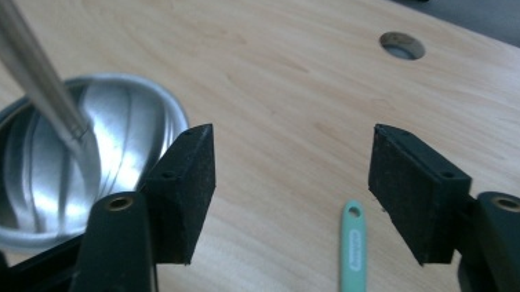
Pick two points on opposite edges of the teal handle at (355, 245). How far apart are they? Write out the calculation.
Actual span ≈ 1.5 cm
Endpoints: (341, 245), (366, 245)
Apparent span = 366 − 341 = 25 px
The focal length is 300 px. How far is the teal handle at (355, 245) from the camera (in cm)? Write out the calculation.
Distance = focal length × actual span ÷ apparent span = 300 × 1.5 ÷ 25 = 18.0 cm
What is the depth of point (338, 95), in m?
0.268
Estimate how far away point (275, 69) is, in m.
0.283
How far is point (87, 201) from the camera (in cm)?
18.6
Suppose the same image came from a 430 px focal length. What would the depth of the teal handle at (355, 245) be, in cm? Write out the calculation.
Distance = focal length × actual span ÷ apparent span = 430 × 1.5 ÷ 25 = 25.8 cm
